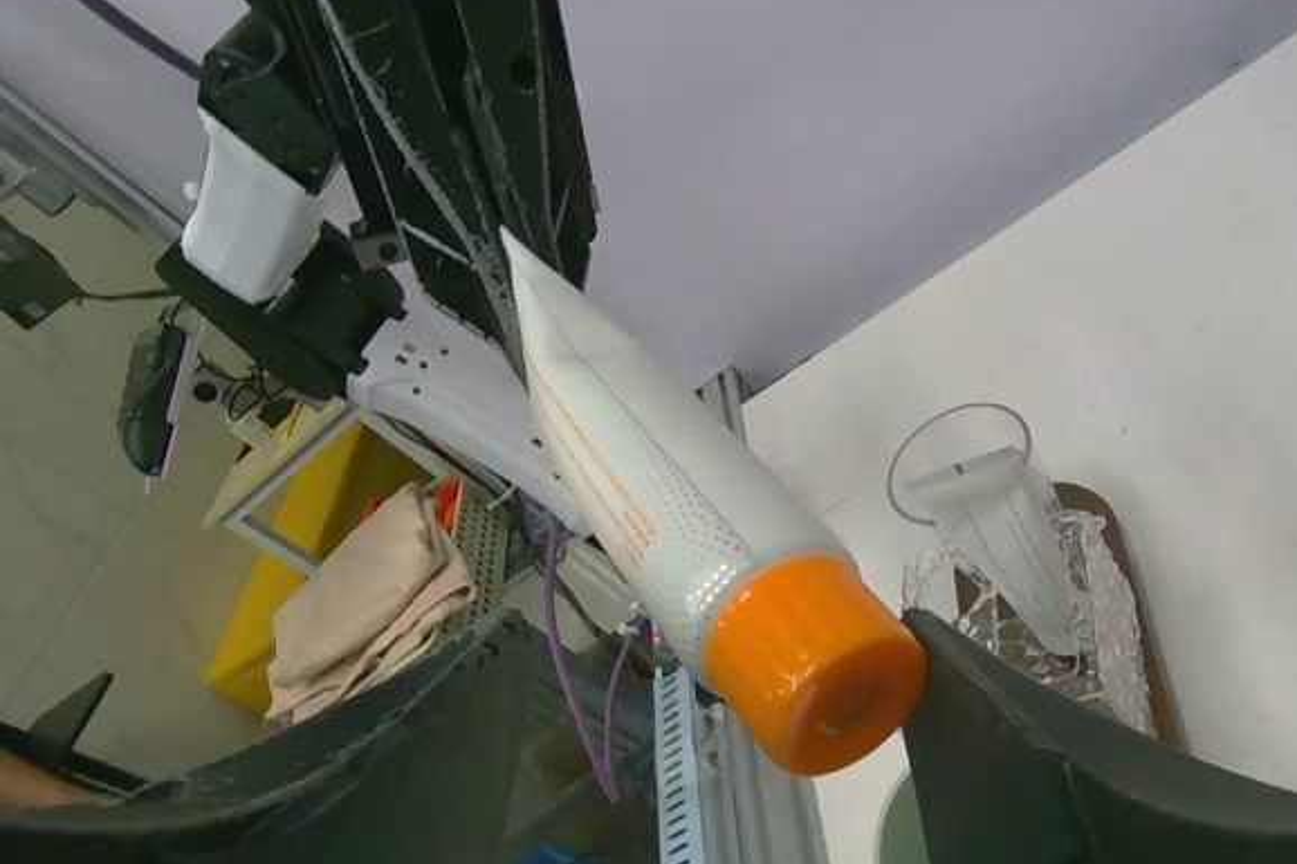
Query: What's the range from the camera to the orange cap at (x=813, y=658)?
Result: Approximately 11.8 cm
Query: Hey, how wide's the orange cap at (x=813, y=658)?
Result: Approximately 2.6 cm
